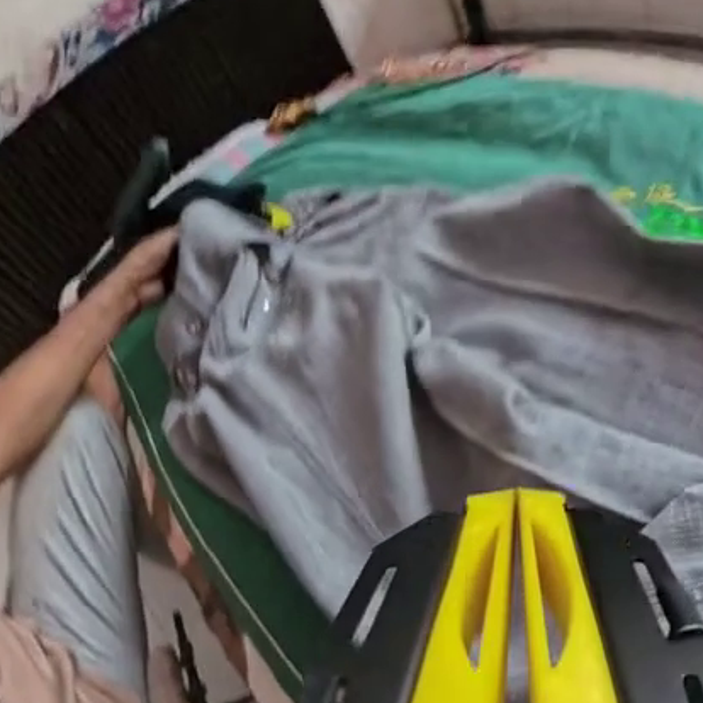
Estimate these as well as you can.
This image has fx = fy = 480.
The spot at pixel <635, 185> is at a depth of 43.9 cm.
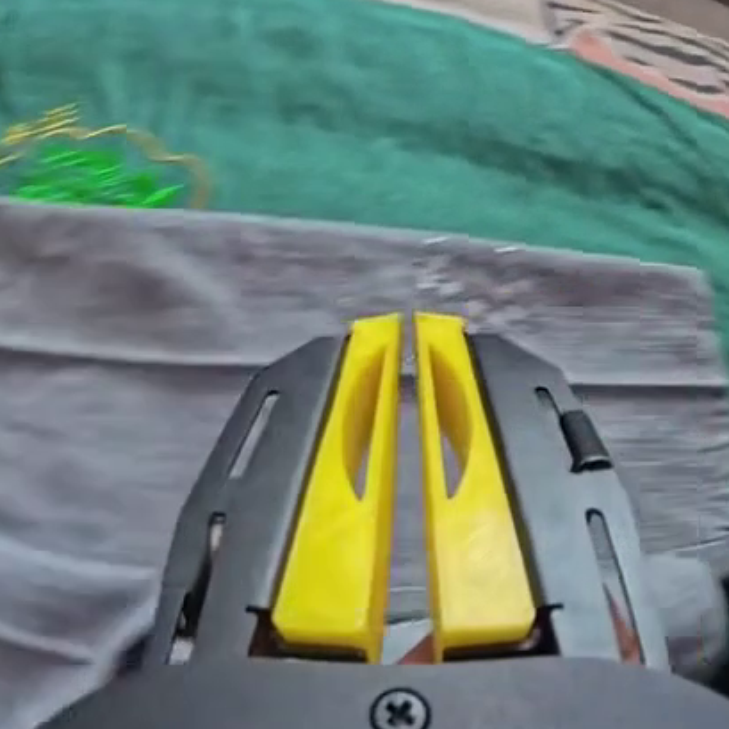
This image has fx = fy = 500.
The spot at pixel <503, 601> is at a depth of 6.2 cm.
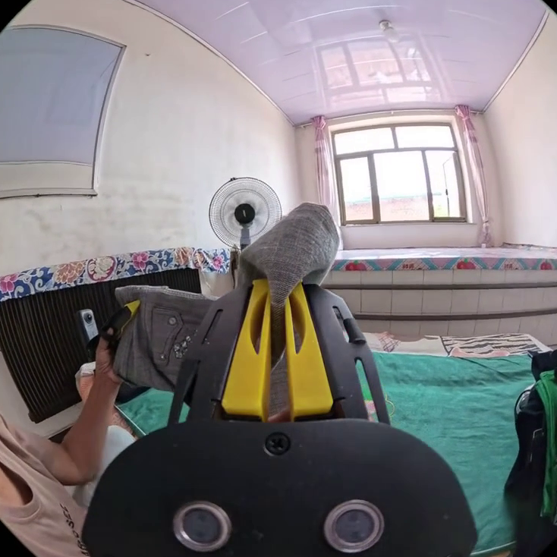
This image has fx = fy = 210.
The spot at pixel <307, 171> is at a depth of 338.6 cm.
